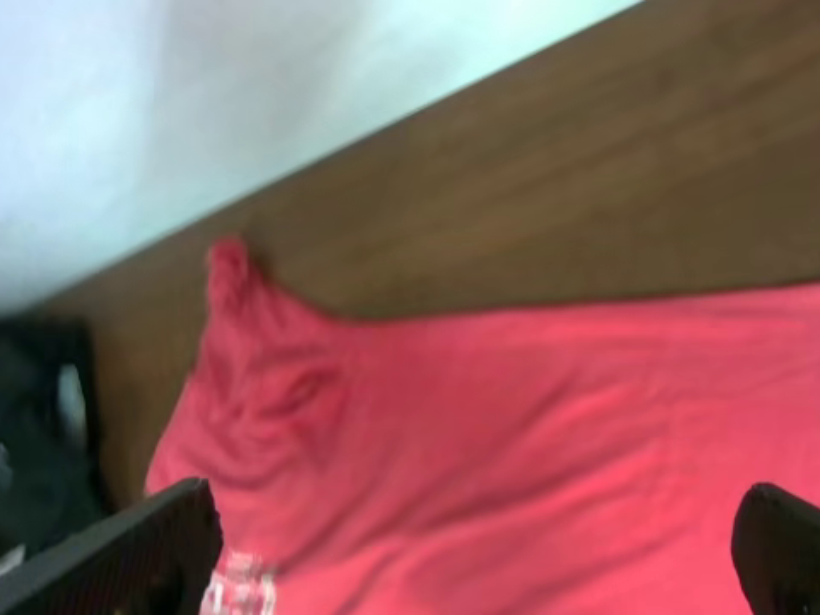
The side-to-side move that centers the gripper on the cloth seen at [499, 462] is 1.7cm right.
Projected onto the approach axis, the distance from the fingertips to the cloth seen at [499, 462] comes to 28.9cm.
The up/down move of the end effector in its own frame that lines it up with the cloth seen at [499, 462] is 23.5cm down.
